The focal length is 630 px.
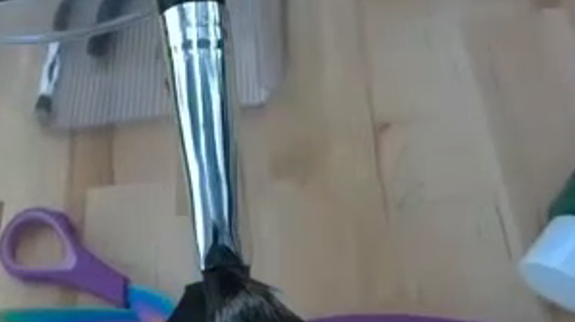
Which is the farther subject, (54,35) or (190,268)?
(190,268)

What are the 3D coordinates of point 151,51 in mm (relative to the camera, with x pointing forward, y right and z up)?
(320, -71, 57)

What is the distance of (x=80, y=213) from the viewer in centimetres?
27.7

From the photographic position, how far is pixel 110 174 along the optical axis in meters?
0.286

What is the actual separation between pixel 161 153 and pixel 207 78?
0.190 meters

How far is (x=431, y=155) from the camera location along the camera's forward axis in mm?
273

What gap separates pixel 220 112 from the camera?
10.4cm

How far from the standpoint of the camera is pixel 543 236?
229 millimetres

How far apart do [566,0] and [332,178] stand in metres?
0.132

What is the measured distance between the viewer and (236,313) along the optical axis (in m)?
0.090

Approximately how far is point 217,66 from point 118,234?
182mm

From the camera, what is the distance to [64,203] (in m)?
0.280

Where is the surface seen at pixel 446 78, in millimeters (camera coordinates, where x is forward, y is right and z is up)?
(292, 67, 35)

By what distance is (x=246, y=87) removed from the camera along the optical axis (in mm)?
291

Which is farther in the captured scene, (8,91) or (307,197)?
(8,91)

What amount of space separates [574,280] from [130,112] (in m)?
0.198

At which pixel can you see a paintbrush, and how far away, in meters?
(191, 58), 0.105 meters
